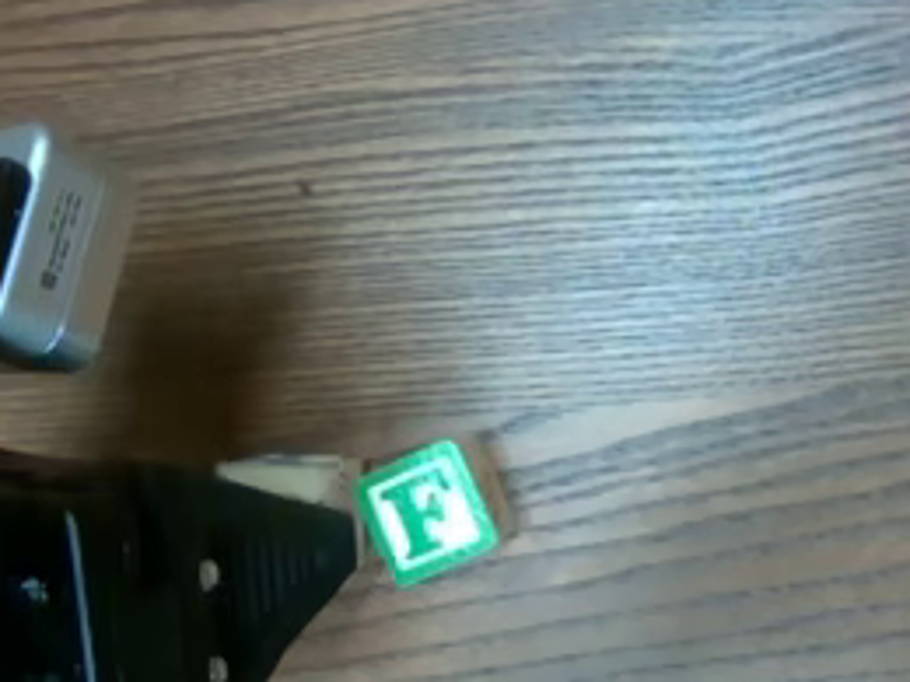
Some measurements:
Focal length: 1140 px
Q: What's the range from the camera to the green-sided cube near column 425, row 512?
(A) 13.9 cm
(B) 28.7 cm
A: B
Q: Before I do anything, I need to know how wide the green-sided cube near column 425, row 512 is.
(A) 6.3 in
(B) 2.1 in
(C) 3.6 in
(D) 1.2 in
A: D
